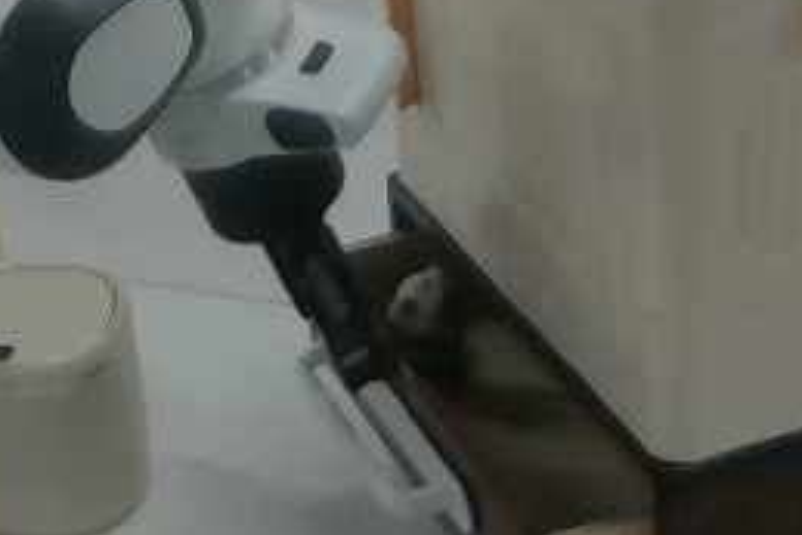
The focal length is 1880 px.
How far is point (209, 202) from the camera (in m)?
0.902
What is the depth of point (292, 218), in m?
0.898
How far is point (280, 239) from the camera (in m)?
0.905
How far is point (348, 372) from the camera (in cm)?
99.5
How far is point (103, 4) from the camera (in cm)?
75.3
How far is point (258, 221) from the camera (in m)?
0.899
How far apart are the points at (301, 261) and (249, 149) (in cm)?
7.9
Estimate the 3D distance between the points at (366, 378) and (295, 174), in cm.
14.9
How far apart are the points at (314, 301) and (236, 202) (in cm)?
9.2
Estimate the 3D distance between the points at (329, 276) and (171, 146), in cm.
10.5
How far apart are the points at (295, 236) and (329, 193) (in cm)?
2.7
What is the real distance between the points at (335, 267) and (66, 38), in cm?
22.3
